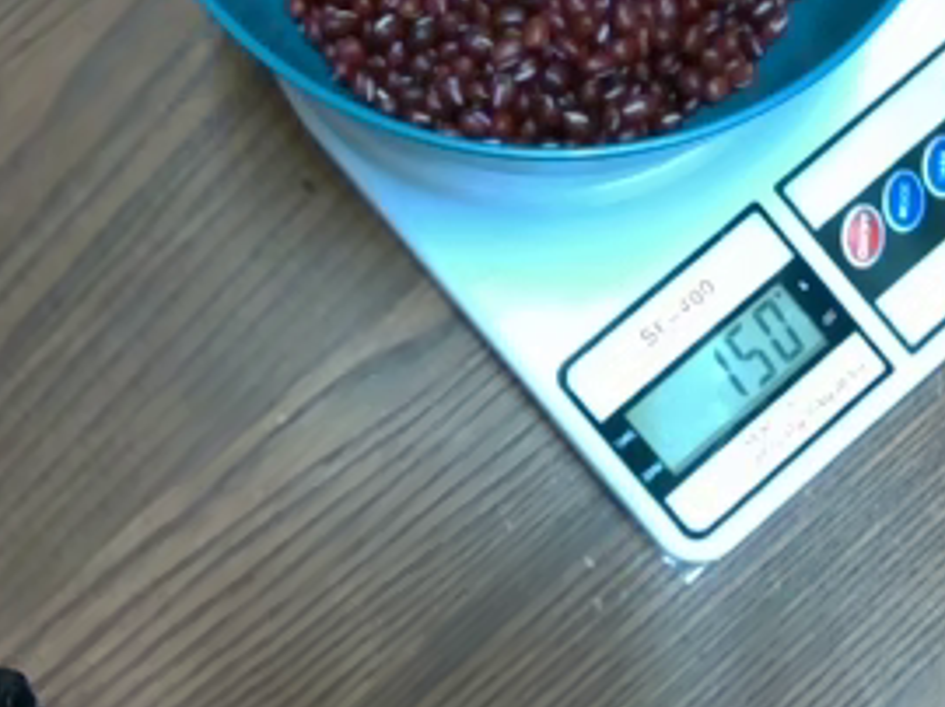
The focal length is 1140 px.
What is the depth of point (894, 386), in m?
0.289
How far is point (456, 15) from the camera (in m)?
0.250
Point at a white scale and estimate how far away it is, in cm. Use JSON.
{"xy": [726, 292], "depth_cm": 28.6}
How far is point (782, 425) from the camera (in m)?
0.285
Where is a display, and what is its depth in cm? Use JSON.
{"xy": [750, 362], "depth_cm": 28.5}
